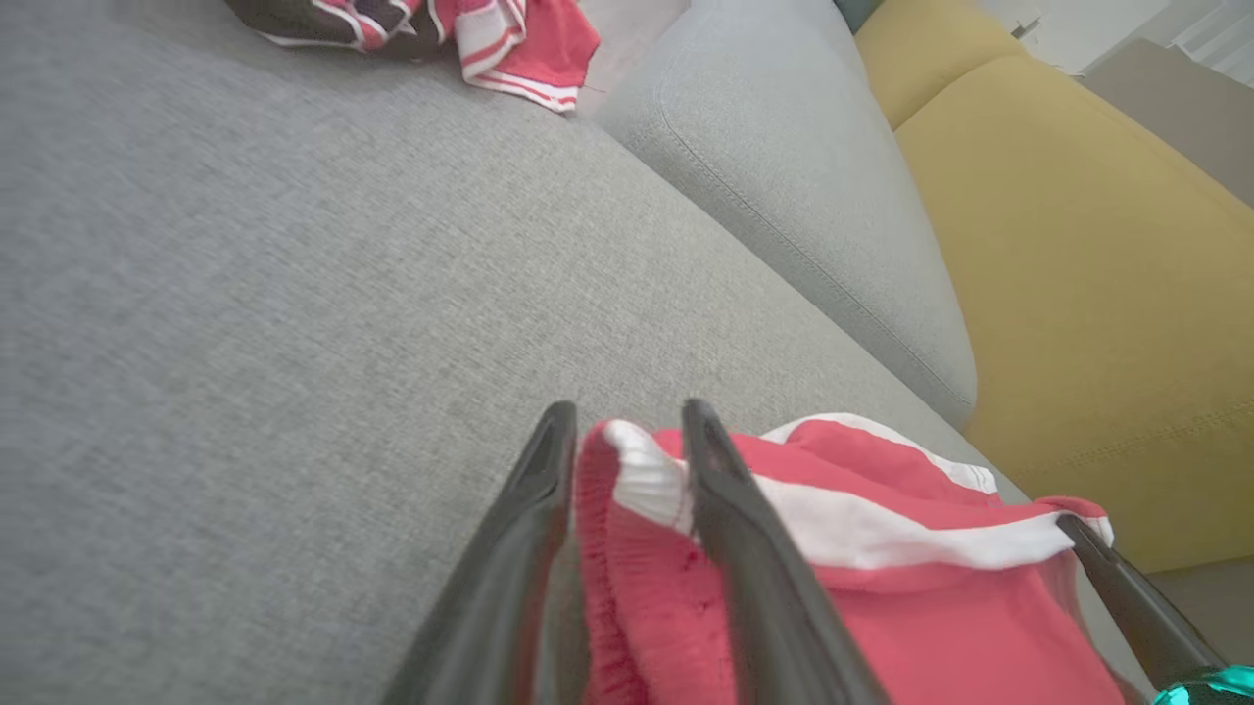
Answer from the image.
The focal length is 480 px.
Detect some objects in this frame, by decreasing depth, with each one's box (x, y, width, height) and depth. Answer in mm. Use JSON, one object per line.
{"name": "yellow cushion", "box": [855, 0, 170, 130], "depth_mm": 1467}
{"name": "yellow cushion", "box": [896, 57, 358, 514], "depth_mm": 580}
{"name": "red striped cloth", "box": [226, 0, 374, 112], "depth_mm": 252}
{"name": "gray sofa", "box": [0, 0, 987, 704], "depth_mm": 114}

